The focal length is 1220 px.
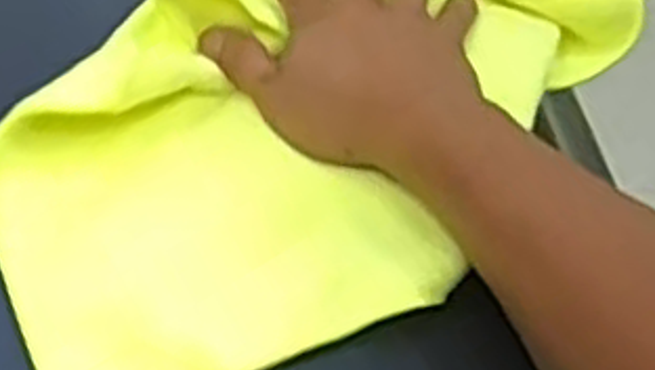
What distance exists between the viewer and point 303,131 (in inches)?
21.57

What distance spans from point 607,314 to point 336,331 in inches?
4.44

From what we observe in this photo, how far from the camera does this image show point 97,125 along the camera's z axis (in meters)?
0.543

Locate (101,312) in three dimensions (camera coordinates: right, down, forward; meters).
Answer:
(-0.091, 0.051, 0.495)

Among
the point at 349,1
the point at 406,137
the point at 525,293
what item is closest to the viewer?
the point at 525,293

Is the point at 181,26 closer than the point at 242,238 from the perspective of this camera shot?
No

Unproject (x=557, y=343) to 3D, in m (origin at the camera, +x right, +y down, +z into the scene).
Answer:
(0.084, 0.058, 0.454)

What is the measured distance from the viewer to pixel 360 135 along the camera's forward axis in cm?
52.9

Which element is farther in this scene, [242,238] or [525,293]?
[242,238]

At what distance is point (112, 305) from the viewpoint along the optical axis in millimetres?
497

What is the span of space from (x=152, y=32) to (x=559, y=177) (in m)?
0.223

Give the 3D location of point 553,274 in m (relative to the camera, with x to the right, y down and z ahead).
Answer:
(0.083, 0.033, 0.455)

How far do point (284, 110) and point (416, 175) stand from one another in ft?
0.239

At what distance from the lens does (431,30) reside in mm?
570

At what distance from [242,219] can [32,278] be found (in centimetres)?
9.3

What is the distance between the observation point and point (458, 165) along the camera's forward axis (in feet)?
1.626

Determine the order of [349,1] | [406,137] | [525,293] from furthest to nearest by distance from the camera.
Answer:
[349,1]
[406,137]
[525,293]

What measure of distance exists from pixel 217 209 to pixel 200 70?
8.1cm

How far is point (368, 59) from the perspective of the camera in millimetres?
531

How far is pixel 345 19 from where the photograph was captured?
56.0cm

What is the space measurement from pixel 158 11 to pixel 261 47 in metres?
0.054

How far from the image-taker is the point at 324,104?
0.538 m

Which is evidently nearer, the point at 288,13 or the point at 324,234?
the point at 324,234
